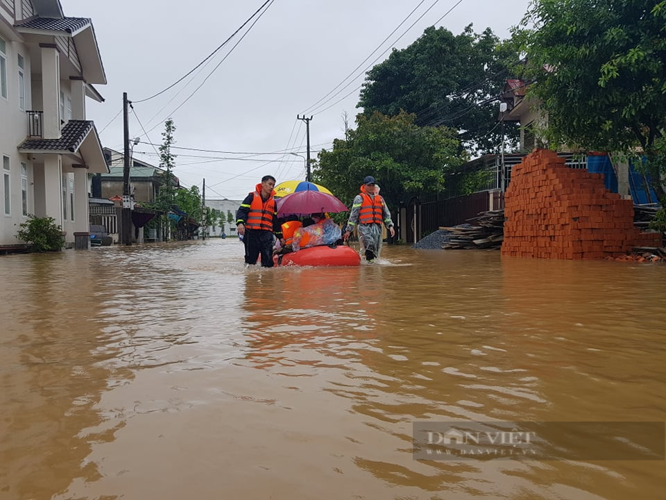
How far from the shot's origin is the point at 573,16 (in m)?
11.4

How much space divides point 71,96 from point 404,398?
25.4 metres

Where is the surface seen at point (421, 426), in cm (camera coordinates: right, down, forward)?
(35, 69, 221)

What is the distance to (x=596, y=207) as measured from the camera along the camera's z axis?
41.9 ft

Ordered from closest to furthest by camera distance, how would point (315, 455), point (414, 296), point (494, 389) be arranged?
point (315, 455), point (494, 389), point (414, 296)

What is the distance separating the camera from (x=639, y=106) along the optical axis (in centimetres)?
1109

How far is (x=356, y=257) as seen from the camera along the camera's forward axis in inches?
439

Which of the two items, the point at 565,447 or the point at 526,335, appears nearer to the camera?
the point at 565,447

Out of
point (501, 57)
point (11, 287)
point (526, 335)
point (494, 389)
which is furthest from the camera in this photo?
point (501, 57)

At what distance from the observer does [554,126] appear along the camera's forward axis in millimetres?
13508

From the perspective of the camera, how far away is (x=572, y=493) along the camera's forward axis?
5.47 ft

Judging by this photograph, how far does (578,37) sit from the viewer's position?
11688 mm

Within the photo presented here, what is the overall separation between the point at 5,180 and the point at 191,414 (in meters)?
17.9

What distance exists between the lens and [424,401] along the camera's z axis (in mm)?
2494

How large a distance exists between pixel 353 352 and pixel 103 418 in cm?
157

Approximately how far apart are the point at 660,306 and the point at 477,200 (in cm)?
1842

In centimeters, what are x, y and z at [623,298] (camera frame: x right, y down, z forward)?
(299, 50, 580)

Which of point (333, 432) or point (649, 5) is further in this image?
point (649, 5)

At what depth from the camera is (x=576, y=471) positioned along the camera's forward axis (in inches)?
71.0

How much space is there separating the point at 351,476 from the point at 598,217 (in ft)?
41.0

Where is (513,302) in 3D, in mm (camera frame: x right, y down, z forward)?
(1804, 523, 5613)

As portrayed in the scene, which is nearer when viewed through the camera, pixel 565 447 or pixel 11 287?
pixel 565 447

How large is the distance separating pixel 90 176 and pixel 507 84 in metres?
29.4
